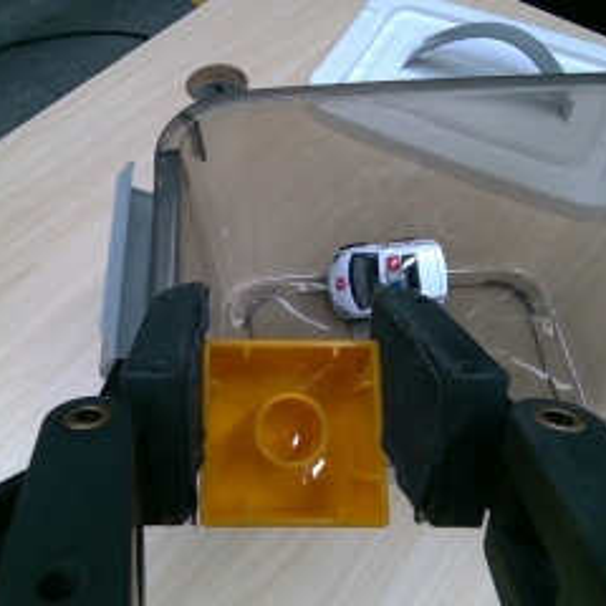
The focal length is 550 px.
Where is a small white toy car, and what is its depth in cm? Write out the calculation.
Location: (405, 263)
Opposite edges: (328, 283), (444, 274)
Size in the image = sqrt((444 - 328)^2 + (283 - 274)^2) = 116 px
Real size ≈ 6.1 cm
Distance = focal length * real size / size in the image = 550 * 6.1 / 116 = 28.9 cm
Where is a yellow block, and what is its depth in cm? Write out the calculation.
Location: (291, 470)
Opposite edges: (294, 342), (294, 523)
Size in the image = 523 - 342 = 181 px
Real size ≈ 3.0 cm
Distance = focal length * real size / size in the image = 550 * 3.0 / 181 = 9.1 cm
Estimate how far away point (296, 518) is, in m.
0.09
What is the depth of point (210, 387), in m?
0.09
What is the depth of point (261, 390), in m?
0.10
